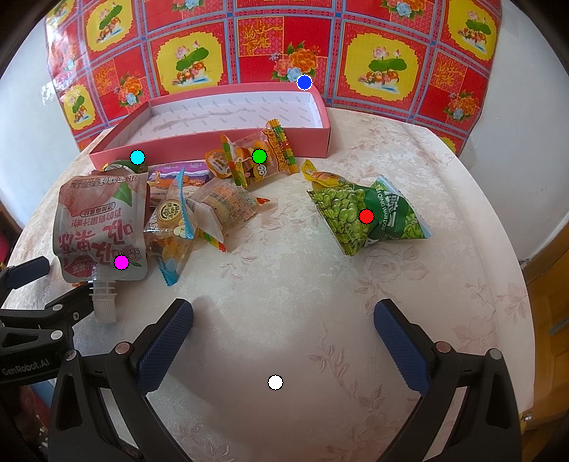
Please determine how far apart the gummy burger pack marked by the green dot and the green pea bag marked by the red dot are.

Around 9.3 cm

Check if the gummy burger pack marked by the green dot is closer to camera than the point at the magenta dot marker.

No

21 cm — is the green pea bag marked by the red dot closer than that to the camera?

Yes

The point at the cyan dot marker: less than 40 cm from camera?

Yes

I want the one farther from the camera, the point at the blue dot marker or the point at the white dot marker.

The point at the blue dot marker

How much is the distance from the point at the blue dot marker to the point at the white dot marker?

Around 35.8 cm

